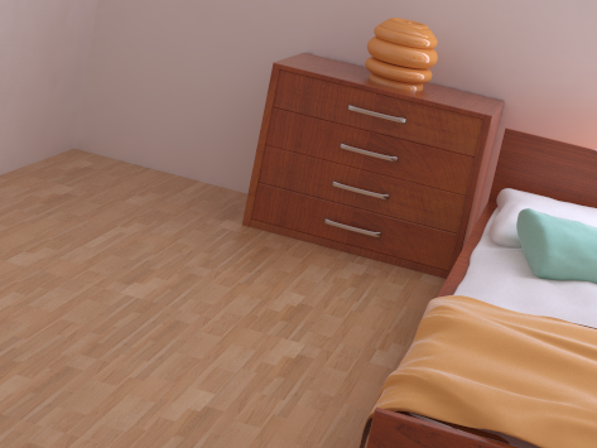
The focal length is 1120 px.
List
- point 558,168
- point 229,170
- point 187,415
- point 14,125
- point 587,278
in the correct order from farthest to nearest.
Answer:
point 229,170
point 14,125
point 558,168
point 587,278
point 187,415

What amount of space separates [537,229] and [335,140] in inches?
39.1

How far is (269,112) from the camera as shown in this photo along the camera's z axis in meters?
4.07

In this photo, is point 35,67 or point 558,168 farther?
point 35,67

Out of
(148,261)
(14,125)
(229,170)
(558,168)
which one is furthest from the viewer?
(229,170)

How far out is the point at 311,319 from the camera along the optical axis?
11.3 feet

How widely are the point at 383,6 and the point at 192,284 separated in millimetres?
1413

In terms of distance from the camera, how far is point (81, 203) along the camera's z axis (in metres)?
4.10

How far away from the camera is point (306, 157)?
408cm

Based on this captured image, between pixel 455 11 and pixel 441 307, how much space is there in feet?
5.93

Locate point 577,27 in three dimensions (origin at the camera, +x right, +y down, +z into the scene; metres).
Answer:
(1.04, -0.74, 4.09)

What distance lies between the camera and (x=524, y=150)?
4.00 m

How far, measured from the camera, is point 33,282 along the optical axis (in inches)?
132

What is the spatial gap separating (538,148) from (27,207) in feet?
5.90

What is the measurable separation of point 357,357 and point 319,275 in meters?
0.64

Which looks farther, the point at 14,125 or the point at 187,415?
the point at 14,125

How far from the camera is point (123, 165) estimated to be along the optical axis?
467 cm

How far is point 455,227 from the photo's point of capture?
157 inches

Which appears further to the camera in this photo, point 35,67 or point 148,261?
point 35,67

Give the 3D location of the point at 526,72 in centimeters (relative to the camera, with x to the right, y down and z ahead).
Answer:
(87, -57, 418)

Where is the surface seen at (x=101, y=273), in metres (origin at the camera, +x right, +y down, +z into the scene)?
(-0.59, 0.14, 3.51)

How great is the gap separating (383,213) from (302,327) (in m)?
0.81

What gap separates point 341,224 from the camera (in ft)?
13.4
